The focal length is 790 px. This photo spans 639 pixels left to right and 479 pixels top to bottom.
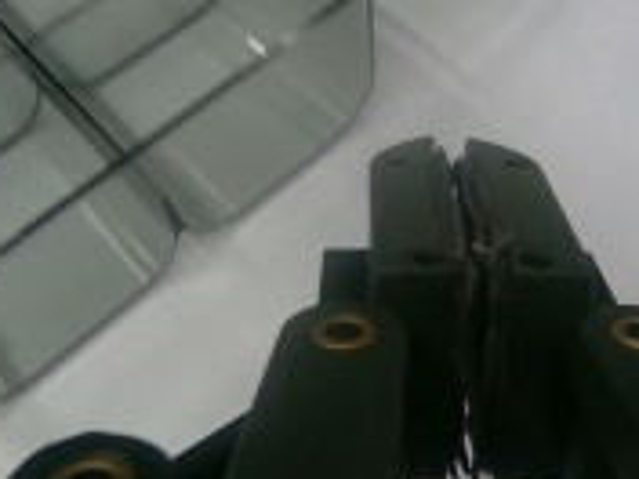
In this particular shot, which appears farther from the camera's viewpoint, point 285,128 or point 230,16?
point 230,16

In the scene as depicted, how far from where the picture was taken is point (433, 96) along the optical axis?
203 mm

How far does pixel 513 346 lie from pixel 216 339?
10.9cm

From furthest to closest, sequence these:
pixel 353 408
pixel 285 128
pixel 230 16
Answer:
pixel 230 16, pixel 285 128, pixel 353 408

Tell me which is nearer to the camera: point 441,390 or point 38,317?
point 441,390

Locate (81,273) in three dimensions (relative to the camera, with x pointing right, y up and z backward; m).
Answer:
(-0.048, -0.007, -0.164)

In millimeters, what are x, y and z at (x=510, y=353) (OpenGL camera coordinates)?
(19, -11, -79)

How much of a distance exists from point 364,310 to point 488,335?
0.046ft

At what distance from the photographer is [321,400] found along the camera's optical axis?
0.215 ft

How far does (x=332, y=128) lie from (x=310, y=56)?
31 mm

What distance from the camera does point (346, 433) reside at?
0.06 m

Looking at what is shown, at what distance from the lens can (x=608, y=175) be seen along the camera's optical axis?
187 mm

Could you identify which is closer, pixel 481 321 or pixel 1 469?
pixel 481 321

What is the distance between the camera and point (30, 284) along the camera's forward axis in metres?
0.15

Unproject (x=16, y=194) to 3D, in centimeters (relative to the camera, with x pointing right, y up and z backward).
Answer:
(-7.5, 1.2, -20.1)

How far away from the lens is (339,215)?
0.19 metres

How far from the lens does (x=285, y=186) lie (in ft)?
0.64

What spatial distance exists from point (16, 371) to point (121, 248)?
0.112ft

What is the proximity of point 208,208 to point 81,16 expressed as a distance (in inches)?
3.41

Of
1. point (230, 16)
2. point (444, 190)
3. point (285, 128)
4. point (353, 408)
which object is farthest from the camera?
point (230, 16)

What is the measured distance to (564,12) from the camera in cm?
21.2

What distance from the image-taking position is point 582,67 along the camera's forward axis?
0.20 m
